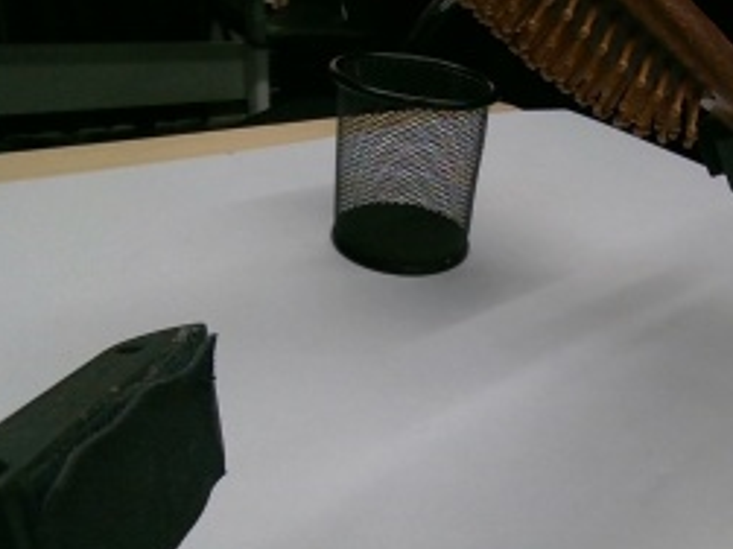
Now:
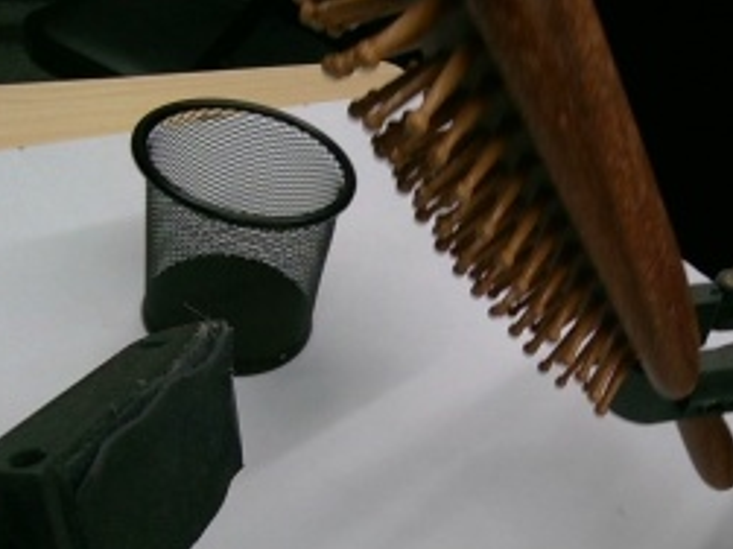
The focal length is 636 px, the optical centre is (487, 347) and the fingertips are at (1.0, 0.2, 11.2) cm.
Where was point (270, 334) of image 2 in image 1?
[436, 245]
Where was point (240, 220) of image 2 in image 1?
[416, 100]
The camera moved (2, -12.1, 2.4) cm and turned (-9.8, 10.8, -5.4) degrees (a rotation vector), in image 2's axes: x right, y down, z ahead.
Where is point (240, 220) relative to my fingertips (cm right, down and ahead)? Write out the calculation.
Match in image 1: (416, 100)
Lens distortion: small
With the camera's turn undone = (416, 100) rotated by (9.8, -10.8, 5.4) degrees = (311, -61)
Parallax in y = -61 - 220 = -281 px
Pixels from centre = -61 - 347 = -408 px
Depth = (focal length · move down - pixels from centre · move ahead) / parallax = (636 · (-12.1) - (-408) · 2.4) / (-281) = (-7695.6 - (-979.2)) / (-281) = -6716.4 / (-281) = 23.9 cm
Right of the camera = (x - centre x) · depth / focal length = (240 - 487) · 23.9 / 636 = -9.3 cm
Down from the camera = (y - centre y) · depth / focal length = (220 - 347) · 23.9 / 636 = -4.8 cm
From the fingertips = (right, down, depth) - fingertips = (-9.3, -4.8, 23.9) - (1.0, 0.2, 11.2) = (-10.3, -5.0, 12.7) cm
If I closed now, would that point be between the fingertips? no
